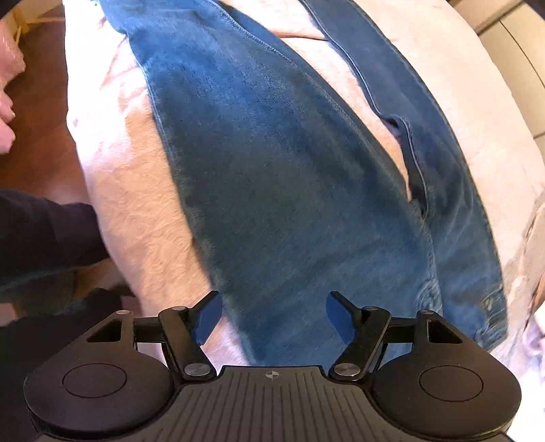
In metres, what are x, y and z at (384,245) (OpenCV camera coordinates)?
(0.101, 0.008, 0.220)

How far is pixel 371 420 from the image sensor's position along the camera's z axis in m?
0.040

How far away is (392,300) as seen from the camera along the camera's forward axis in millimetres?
214

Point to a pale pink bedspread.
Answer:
(136,211)

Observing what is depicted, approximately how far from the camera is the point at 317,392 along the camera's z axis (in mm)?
50

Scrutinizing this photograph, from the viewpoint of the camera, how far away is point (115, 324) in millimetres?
74

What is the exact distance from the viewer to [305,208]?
211 millimetres

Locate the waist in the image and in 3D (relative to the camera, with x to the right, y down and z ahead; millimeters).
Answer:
[477, 305], at (271, 92, 250)

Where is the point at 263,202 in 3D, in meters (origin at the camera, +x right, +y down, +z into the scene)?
(-0.010, -0.028, 0.205)

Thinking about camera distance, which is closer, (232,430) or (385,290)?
(232,430)

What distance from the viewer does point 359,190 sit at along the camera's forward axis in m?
0.223

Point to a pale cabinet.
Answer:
(517, 51)

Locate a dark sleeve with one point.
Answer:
(40, 232)

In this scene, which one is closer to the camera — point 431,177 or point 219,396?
point 219,396

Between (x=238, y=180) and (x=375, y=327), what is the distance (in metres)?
0.161

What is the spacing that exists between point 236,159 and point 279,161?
37 millimetres

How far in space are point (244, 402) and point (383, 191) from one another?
0.225 metres

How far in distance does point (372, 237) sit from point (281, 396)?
195 mm

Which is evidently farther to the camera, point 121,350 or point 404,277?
point 404,277

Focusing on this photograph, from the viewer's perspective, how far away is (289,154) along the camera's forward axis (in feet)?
0.700

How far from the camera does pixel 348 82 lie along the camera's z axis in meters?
0.254
